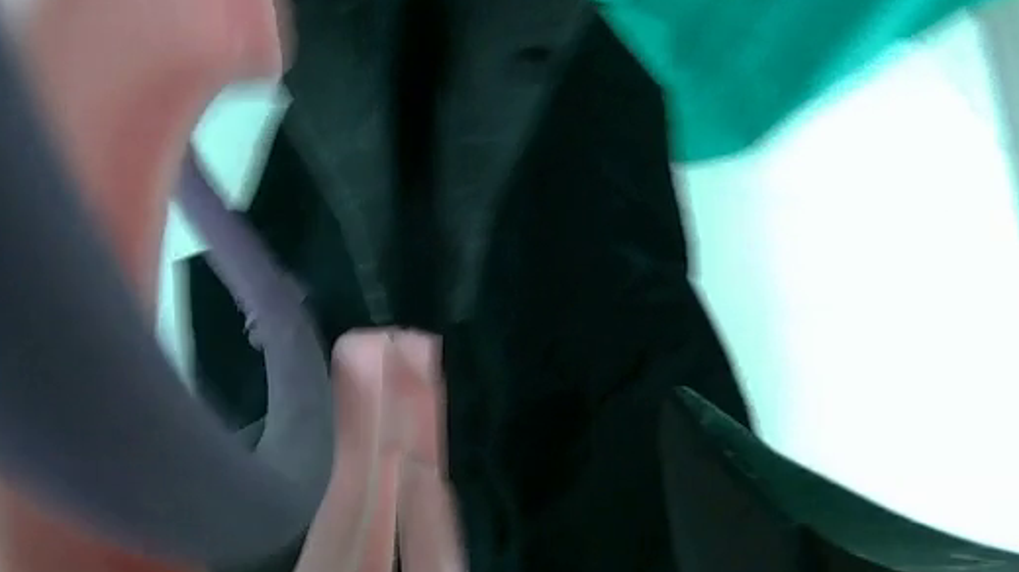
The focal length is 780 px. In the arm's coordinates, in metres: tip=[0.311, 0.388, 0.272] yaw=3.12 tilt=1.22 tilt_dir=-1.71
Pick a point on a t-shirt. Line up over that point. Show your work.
T-shirt: pixel (559, 422)
Spot straight below the gripper: (362, 505)
Error right in the picture: about 0.085 m
Error up in the picture: about 0.037 m
Picture right, in the arm's axes = (cos(yaw), sin(yaw)) = (cos(3.12), sin(3.12)) = (-1.000, 0.022)
Picture up, in the arm's axes = (-sin(yaw), cos(yaw)) = (-0.022, -1.000)
Move = error right * picture right + error up * picture up = 0.085 * (-1.000, 0.022) + 0.037 * (-0.022, -1.000) = (-0.086, -0.035) m
Goal = tip + move = (0.311, 0.388) + (-0.086, -0.035) = (0.225, 0.353) m
Distance to move = sqrt((-0.086)^2 + (-0.035)^2) = 0.093 m
Lined up before the move (within 0.02 m)? 0.093 >= 0.02, so no
